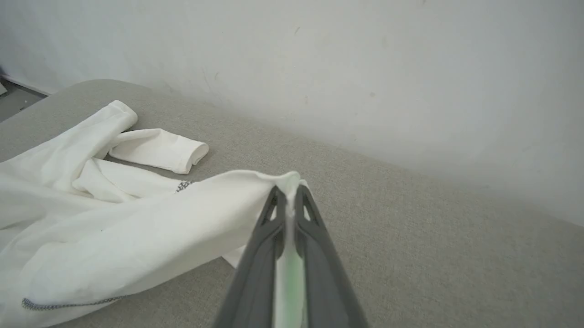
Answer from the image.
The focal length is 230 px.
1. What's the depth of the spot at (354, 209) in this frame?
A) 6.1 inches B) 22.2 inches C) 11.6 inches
C)
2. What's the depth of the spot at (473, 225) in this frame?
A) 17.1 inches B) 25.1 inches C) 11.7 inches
C)
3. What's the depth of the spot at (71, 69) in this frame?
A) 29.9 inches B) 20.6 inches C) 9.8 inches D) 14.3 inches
A)
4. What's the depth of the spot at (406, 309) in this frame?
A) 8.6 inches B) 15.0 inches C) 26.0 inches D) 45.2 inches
A)
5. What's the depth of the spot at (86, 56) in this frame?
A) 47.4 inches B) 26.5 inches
B)
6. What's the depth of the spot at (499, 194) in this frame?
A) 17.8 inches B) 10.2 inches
A)
